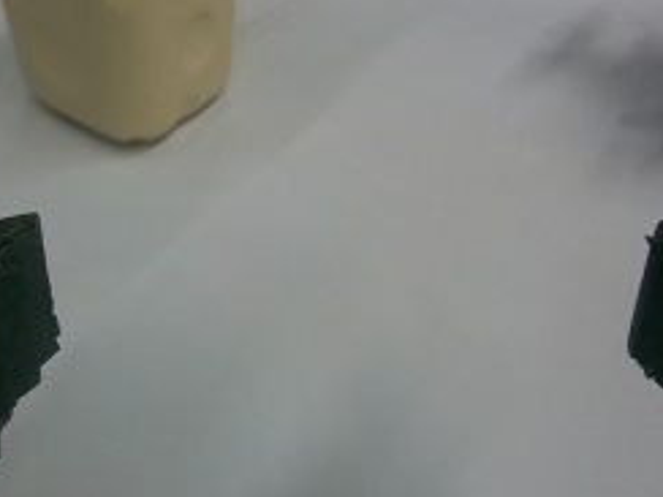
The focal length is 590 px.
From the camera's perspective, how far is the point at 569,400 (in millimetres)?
223

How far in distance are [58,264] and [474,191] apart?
189mm

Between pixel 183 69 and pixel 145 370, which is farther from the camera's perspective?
pixel 183 69

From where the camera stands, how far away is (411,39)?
1.218 ft

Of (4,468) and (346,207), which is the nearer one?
(4,468)

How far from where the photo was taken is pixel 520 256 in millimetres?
264

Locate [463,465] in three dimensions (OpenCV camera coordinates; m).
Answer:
(0.042, 0.071, 0.200)

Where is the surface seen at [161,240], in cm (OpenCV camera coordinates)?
(-7.0, -0.3, 23.6)

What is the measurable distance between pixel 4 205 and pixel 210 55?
0.113 meters

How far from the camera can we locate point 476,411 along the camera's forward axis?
21.3cm

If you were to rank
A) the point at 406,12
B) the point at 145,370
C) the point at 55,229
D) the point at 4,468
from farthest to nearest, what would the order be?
the point at 406,12 > the point at 55,229 > the point at 145,370 > the point at 4,468

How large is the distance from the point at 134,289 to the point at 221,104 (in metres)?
0.122

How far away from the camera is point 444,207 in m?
0.277

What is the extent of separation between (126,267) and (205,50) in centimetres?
10.7

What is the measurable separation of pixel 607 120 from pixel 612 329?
15.1cm

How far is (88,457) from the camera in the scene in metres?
0.179

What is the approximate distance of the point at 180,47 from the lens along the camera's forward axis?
243mm

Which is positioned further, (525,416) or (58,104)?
(58,104)

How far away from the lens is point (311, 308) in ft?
0.748

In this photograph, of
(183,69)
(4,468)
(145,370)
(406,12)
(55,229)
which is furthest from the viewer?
(406,12)

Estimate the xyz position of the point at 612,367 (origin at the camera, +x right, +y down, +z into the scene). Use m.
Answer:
(0.106, 0.045, 0.235)

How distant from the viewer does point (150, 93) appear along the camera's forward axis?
0.799 feet

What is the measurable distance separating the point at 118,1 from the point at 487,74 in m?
0.229
